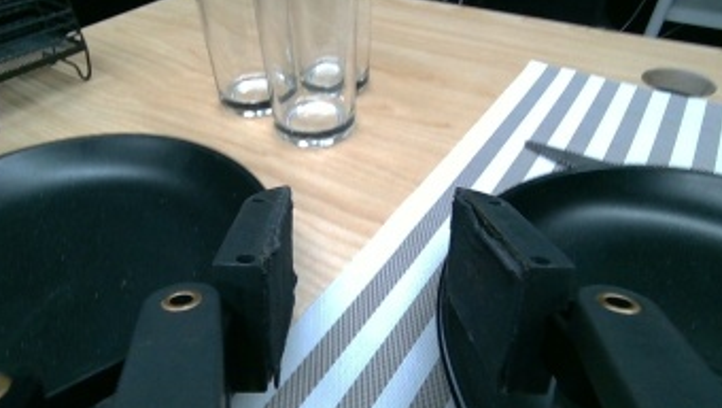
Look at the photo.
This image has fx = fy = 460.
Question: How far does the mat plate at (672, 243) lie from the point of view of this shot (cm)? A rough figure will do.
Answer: 23 centimeters

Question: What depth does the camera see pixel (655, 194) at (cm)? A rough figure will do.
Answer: 24 centimeters

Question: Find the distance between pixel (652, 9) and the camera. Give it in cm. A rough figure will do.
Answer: 165 centimeters

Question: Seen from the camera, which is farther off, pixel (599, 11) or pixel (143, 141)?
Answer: Pixel (599, 11)

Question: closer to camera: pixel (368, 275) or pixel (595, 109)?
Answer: Pixel (368, 275)

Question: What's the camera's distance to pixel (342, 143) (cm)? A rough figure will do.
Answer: 31 centimeters

